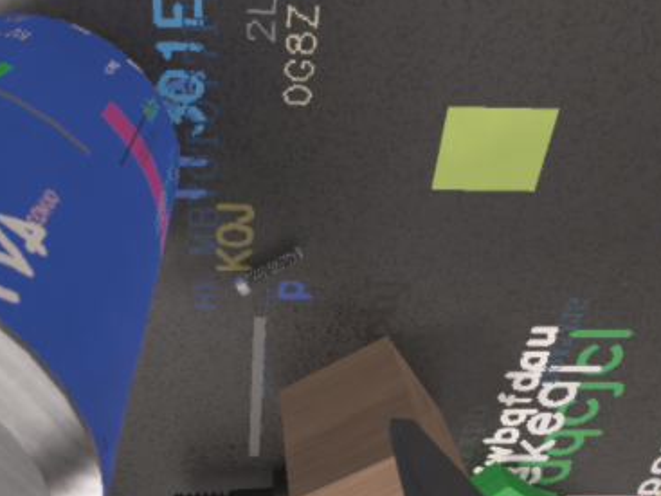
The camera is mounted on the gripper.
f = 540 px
[request] Out of the surface at (249, 156) and the surface at (624, 437), which is closer in?
[reply] the surface at (249, 156)
[request] distance from camera to the surface at (150, 401)? In inches, please. Roughly is fine.
[reply] 8 inches
[request] The cube near (357, 448) closer than 3 inches to the lens? Write 1 for yes and 0 for no.
[reply] 0
[request] Give the depth of the bolt near (265, 271) relative to the camera. In inches, please. Roughly is fine.
[reply] 7 inches
